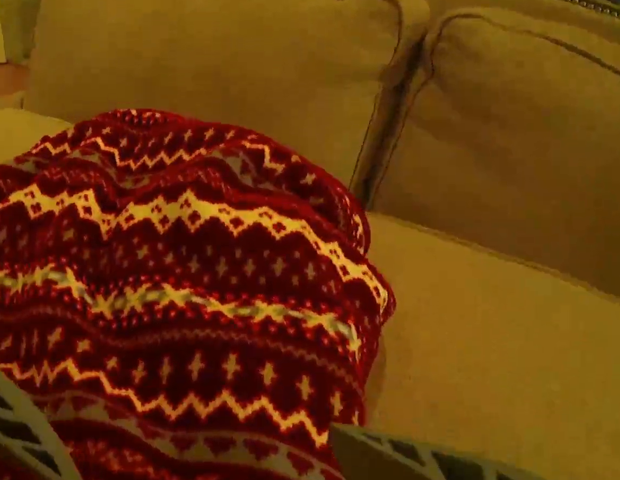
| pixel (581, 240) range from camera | 0.600 meters |
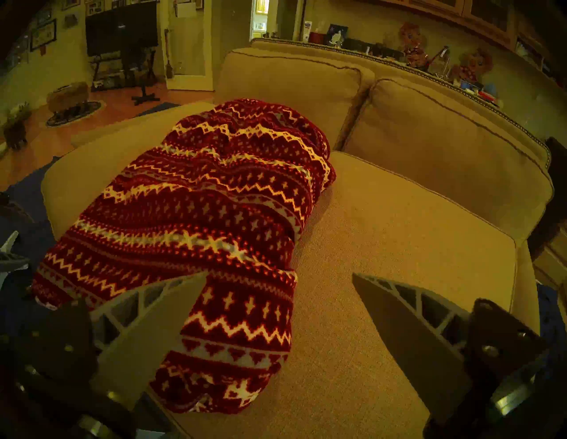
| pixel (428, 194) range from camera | 0.496 meters |
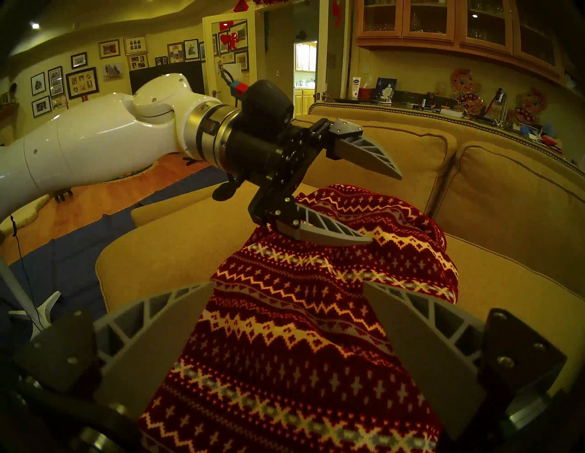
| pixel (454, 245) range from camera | 0.481 meters |
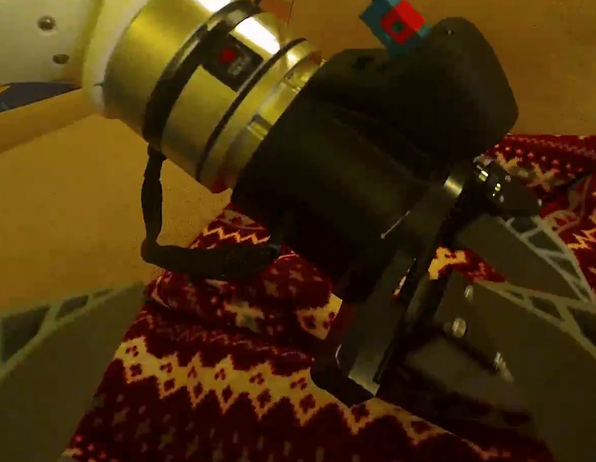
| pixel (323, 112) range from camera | 0.165 meters |
